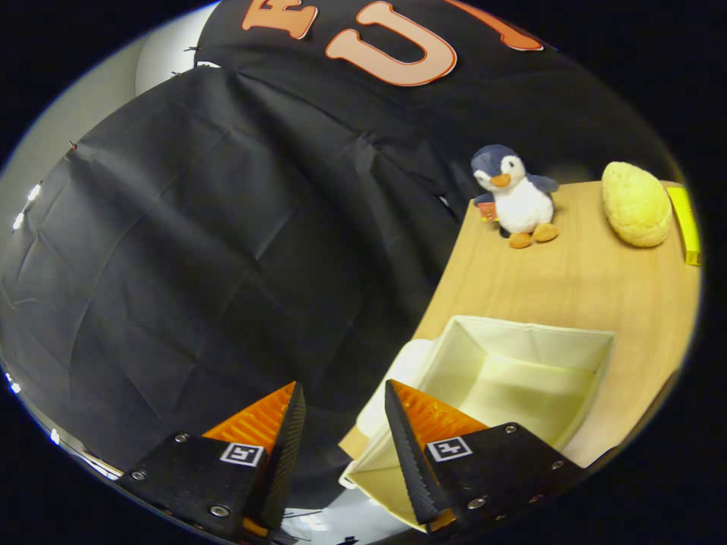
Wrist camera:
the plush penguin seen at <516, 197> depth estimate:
389 mm
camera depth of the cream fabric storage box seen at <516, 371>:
287 mm
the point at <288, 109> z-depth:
715 mm
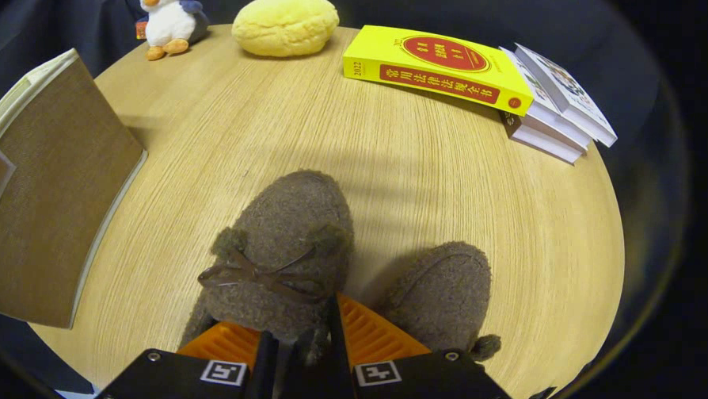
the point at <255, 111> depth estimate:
270 mm
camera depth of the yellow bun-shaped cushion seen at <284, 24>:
269 mm
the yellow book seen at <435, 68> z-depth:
275 mm
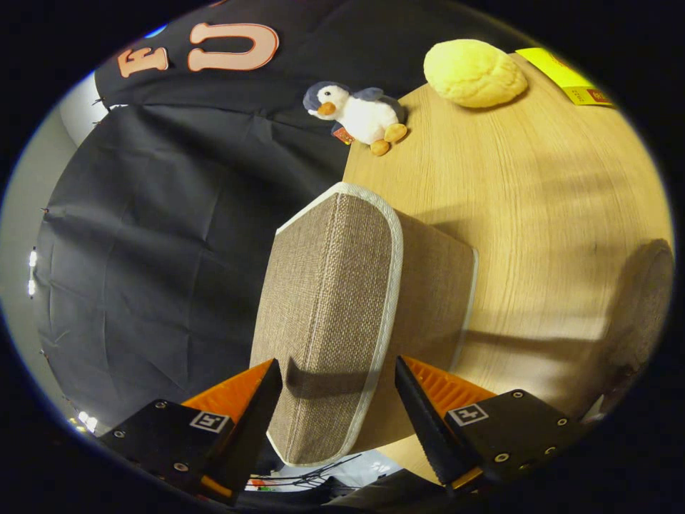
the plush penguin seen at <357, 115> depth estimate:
385 mm
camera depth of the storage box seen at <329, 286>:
136 mm
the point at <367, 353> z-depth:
140 mm
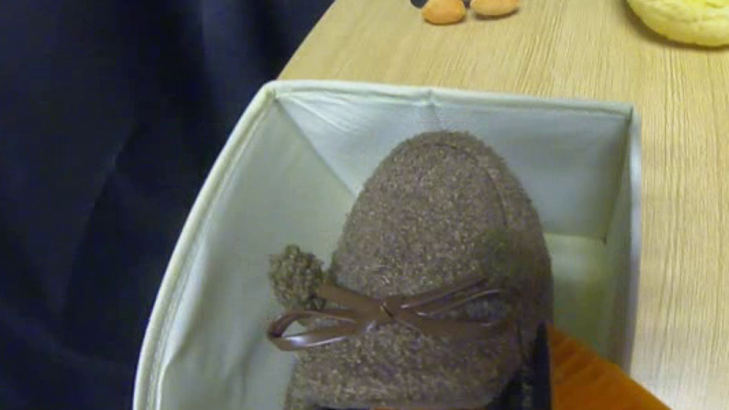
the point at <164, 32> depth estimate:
729 mm
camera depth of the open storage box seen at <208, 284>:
222 mm
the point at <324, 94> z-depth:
227 mm
